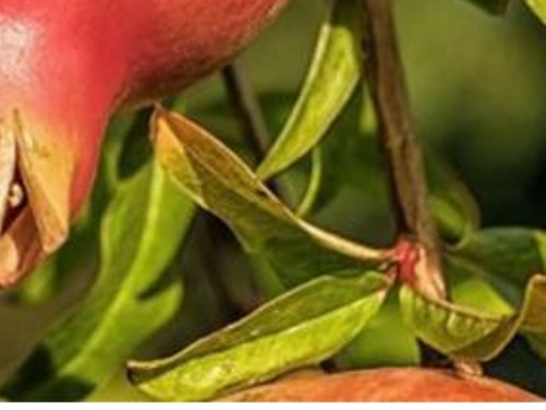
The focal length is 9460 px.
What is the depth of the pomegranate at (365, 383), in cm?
94.6
